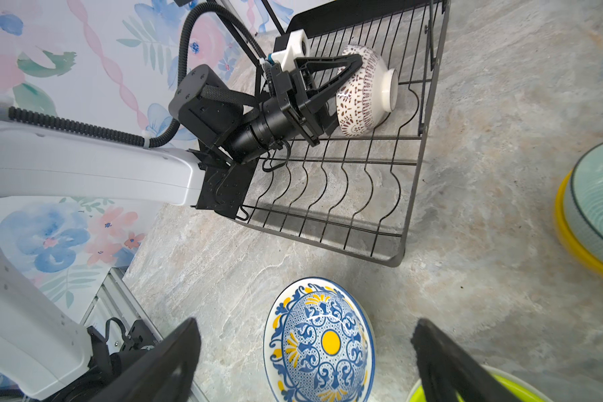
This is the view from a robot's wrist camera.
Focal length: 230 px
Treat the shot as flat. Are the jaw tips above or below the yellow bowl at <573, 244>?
In the shot, the jaw tips are below the yellow bowl at <573, 244>.

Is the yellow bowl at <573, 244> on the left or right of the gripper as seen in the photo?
Right, that's it.

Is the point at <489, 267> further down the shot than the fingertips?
No.

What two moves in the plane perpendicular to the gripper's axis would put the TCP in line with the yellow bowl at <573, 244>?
The gripper should go 212mm right and 23mm down.

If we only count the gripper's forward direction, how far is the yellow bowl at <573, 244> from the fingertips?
Roughly 88mm ahead of the tips.

